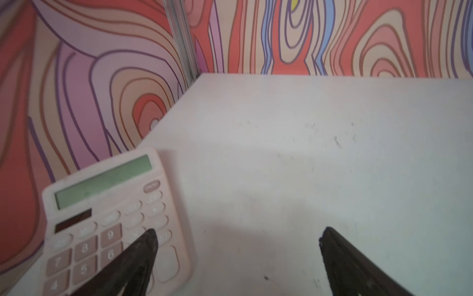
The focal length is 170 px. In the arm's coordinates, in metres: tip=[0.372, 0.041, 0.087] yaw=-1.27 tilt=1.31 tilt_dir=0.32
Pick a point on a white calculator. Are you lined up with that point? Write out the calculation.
White calculator: pixel (110, 217)
Going straight down, the gripper lands at: (243, 277)
Error right in the picture ≈ -0.133 m
Error up in the picture ≈ 0.043 m
Picture right, in the arm's axes = (cos(yaw), sin(yaw)) = (cos(-1.27), sin(-1.27)) = (0.296, -0.955)
Picture up, in the arm's axes = (-sin(yaw), cos(yaw)) = (0.955, 0.296)
Move = error right × picture right + error up × picture up = -0.133 × (0.296, -0.955) + 0.043 × (0.955, 0.296) = (0.002, 0.140) m
New position = tip + move = (0.372, 0.041) + (0.002, 0.140) = (0.374, 0.181) m
Distance to move = √(0.002² + 0.140²) = 0.140 m
Lined up (within 0.02 m)? 0.140 ≥ 0.02, so no
